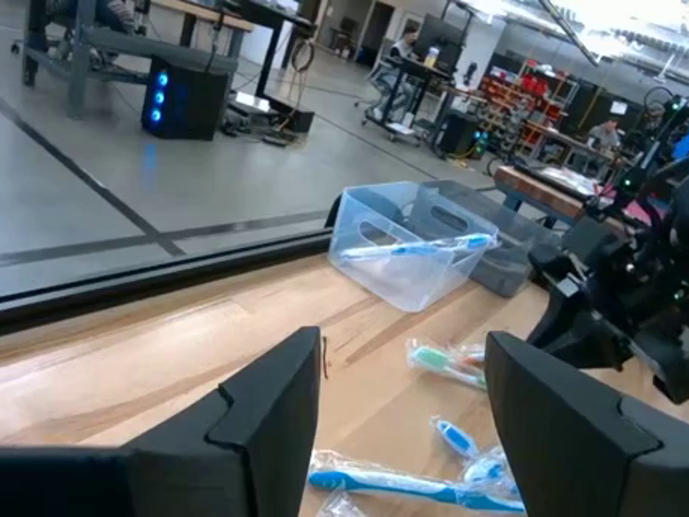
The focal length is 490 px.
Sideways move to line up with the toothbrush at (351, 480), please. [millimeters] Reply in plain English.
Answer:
The horizontal offset in the image from the tool tip to the toothbrush at (351, 480) is 15 mm left.
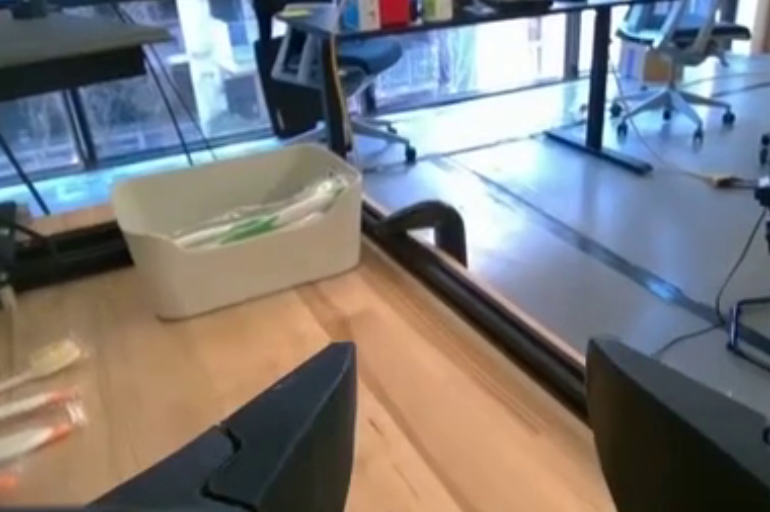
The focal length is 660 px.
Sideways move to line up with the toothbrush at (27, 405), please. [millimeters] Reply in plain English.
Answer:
The horizontal offset in the image from the tool tip to the toothbrush at (27, 405) is 267 mm left.
